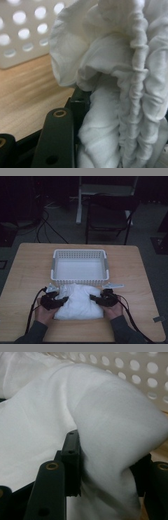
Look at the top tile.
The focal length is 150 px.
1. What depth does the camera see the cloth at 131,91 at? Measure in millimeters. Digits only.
64
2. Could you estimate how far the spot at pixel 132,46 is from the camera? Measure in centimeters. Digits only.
6.1
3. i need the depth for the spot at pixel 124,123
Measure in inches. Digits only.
2.8
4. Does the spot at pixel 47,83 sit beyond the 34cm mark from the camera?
no
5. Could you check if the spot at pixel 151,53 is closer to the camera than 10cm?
yes
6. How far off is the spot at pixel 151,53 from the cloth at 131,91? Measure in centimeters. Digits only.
1.8
